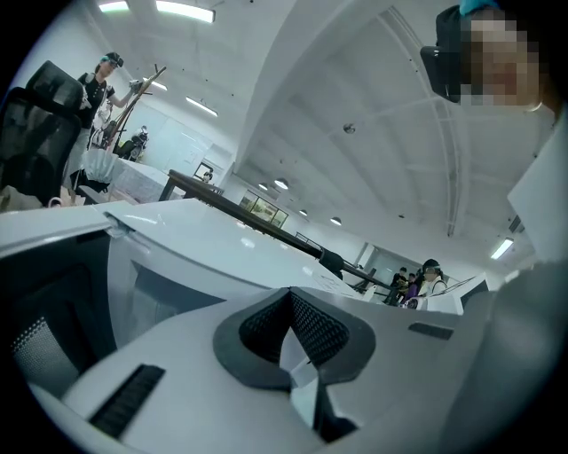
(1) How much greater is the camera distance to pixel (330, 130) than to pixel (240, 315)?
[1] 1.42 m
[2] 2.58 m
Solution: [2]
(2) So how far away from us is pixel (327, 153) in this picture?
[1] 0.64 m
[2] 1.11 m
[3] 1.95 m
[4] 3.41 m
Solution: [4]
(3) Work out how far pixel (379, 115) is from the camera's viewpoint.
[1] 3.58 m
[2] 1.68 m
Solution: [2]
(4) Which is closer: pixel (166, 194), pixel (370, 131)?
[1] pixel (166, 194)
[2] pixel (370, 131)
Solution: [1]
(5) I want to know how far pixel (161, 257) is from the camera.
[1] 0.08 m
[2] 0.05 m
[3] 0.14 m
Solution: [1]
(6) Estimate, in the real 3D scene, the distance from pixel (379, 115) to pixel (161, 257).
[1] 4.93 m
[2] 1.96 m
[3] 1.24 m
[4] 3.11 m
Solution: [4]
